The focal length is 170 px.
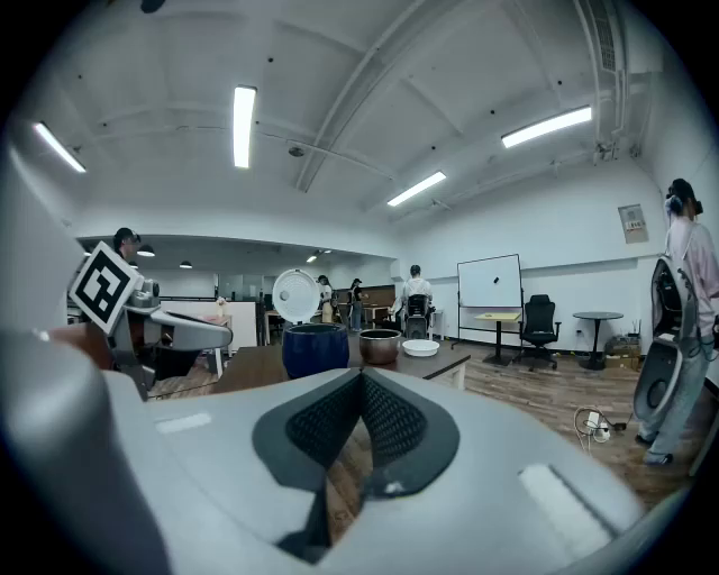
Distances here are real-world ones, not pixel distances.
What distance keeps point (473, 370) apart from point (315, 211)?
4050mm

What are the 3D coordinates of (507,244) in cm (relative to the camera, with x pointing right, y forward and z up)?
(258.5, 247.2, 72.8)

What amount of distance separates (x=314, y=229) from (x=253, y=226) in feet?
3.938

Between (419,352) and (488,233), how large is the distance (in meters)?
3.139

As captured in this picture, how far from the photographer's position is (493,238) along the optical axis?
8.771 feet

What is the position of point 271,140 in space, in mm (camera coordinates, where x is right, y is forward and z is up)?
(-1435, 1975, 2243)

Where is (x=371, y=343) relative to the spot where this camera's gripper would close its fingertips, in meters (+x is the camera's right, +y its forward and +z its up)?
(0.044, 0.675, -0.225)

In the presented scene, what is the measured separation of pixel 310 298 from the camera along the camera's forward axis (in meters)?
0.857

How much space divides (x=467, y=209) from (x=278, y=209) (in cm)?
388.4

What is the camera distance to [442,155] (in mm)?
2144

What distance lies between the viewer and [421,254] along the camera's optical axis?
13.527 ft

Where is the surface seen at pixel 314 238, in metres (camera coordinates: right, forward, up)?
(-1.022, 3.369, 0.954)

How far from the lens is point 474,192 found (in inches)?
109.38

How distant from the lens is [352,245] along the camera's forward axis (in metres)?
3.862

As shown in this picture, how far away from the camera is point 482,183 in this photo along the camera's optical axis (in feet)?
7.871

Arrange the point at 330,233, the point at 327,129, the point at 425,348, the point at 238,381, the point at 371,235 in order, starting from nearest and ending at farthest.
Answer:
the point at 238,381, the point at 425,348, the point at 327,129, the point at 330,233, the point at 371,235

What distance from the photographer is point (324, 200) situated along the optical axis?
3.542m

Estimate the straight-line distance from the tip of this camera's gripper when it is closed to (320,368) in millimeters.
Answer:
561

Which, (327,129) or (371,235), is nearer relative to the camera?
(327,129)

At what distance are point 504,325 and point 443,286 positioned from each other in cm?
155.8

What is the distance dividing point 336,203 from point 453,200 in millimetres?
2615

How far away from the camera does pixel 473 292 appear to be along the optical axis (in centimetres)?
290.9

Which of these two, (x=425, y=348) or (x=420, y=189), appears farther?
(x=420, y=189)

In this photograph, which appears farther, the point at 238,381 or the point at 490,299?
the point at 490,299

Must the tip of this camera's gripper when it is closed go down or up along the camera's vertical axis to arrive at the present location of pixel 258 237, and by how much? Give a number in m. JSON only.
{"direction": "up", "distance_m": 0.924}

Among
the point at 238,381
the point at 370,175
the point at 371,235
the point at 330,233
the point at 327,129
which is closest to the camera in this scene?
the point at 238,381

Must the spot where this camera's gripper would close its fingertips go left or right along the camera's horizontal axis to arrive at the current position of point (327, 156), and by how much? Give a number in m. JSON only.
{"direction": "left", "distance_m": 0.580}
